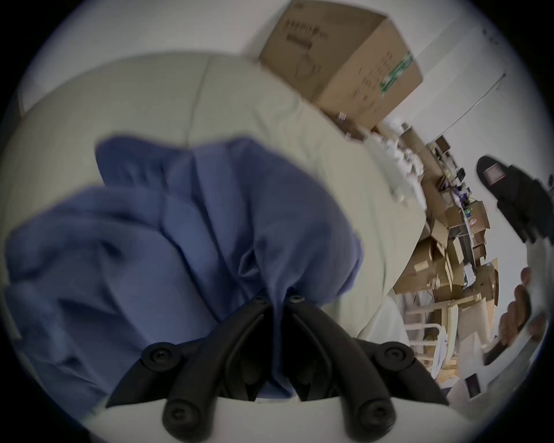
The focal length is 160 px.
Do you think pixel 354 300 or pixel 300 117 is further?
pixel 300 117

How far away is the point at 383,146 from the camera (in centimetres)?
47.7

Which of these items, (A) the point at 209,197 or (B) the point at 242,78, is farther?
(B) the point at 242,78

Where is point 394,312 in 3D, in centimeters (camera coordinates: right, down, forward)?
(22.9, 17.5, 23.5)

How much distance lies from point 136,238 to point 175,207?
0.172ft

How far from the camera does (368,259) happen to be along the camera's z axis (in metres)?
0.249

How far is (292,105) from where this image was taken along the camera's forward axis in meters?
0.394

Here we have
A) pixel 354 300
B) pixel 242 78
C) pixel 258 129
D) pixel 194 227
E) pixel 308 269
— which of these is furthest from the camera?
pixel 242 78

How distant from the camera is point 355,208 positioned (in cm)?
29.2

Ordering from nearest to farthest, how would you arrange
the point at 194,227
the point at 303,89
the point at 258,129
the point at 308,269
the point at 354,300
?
the point at 308,269 < the point at 194,227 < the point at 354,300 < the point at 258,129 < the point at 303,89

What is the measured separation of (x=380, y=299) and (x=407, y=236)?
277 mm

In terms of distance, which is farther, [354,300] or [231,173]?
[354,300]

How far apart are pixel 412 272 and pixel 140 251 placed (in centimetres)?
127.2

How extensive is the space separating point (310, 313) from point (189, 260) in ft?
0.397

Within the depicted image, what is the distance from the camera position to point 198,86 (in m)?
0.266

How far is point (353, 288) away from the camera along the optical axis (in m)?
0.209

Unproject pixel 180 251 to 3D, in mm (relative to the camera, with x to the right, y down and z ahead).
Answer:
(-95, 29, 143)

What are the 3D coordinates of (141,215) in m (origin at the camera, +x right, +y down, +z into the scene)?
(-0.140, -0.007, 0.132)

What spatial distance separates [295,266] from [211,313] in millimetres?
99

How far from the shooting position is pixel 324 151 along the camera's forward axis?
33.6 cm

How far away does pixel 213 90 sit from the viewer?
276 mm

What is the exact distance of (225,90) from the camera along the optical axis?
0.296 m

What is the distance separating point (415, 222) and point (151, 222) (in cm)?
72.2
